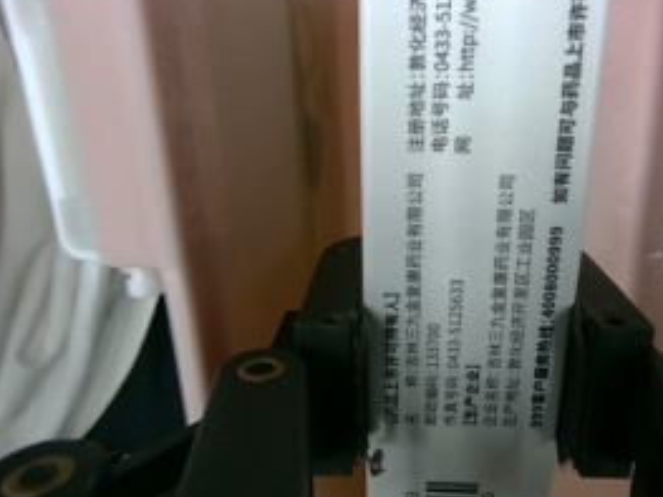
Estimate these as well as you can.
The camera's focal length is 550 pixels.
depth of point <127, 213>: 6.8 centimetres
which nearer point <457, 387> vs point <39, 341>: Point <457, 387>
viewer distance to point <228, 16>: 7.9 centimetres
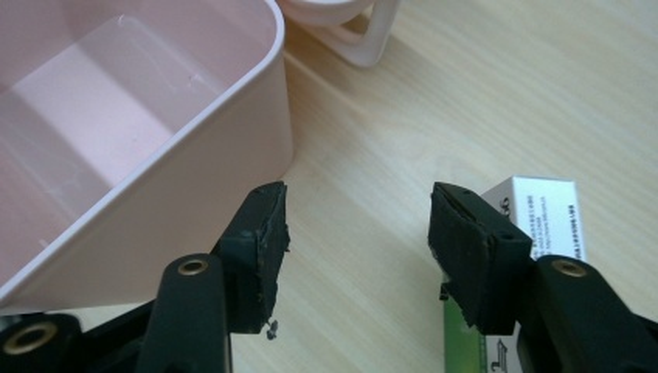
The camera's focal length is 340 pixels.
depth of the small white carton at <545, 212>: 14.7 centimetres
which nearer point <252, 170> vs point <394, 209>: Point <252, 170>
viewer distance to point <599, 94>: 27.7 centimetres
